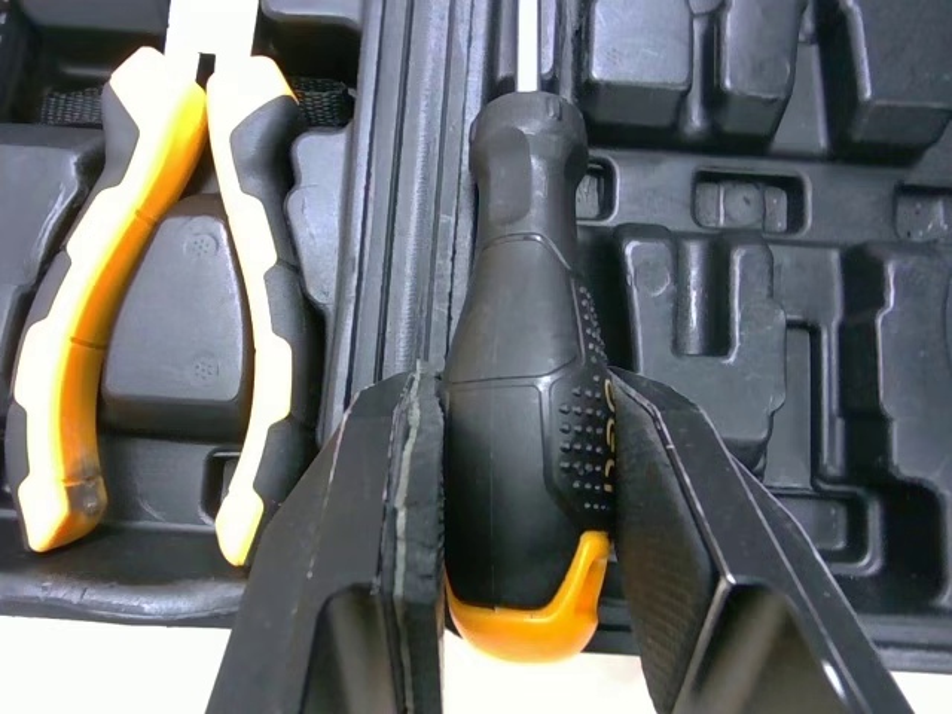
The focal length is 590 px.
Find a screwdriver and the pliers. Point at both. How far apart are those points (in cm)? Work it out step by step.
Screwdriver: at (527, 387), depth ≈ 8.2 cm
Pliers: at (156, 112), depth ≈ 11.7 cm
Difference in the image plane ≈ 9.0 cm
Depth difference = 11.7 − 8.2 = 3.5 cm
Total distance = √(difference in the image plane² + depth difference²) = √(9.0² + 3.5²) = 9.7 cm
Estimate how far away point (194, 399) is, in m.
0.113
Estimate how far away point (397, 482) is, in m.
0.064
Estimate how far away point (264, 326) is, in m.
0.112
